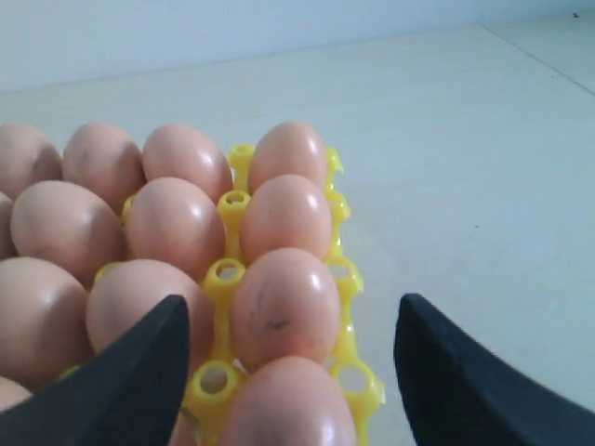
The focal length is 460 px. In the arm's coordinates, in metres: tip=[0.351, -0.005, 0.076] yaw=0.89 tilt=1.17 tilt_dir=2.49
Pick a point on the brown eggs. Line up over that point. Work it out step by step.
Brown eggs: at (284, 308)
Where the gripper would land: (297, 371)
Gap right in the image ≈ -0.005 m
Gap up in the image ≈ 0.028 m
Image right, in the arm's axes = (cos(yaw), sin(yaw)) = (cos(0.89), sin(0.89)) = (0.629, 0.777)
Image up, in the arm's axes = (-sin(yaw), cos(yaw)) = (-0.777, 0.629)
Move = gap right · image right + gap up · image up = -0.005 · (0.629, 0.777) + 0.028 · (-0.777, 0.629) = (-0.025, 0.014) m
Goal = tip + move = (0.351, -0.005) + (-0.025, 0.014) = (0.326, 0.009) m
Distance to move = √((-0.025)² + 0.014²) = 0.029 m
Lined up before moving (within 0.02 m)? 0.029 ≥ 0.02, so no
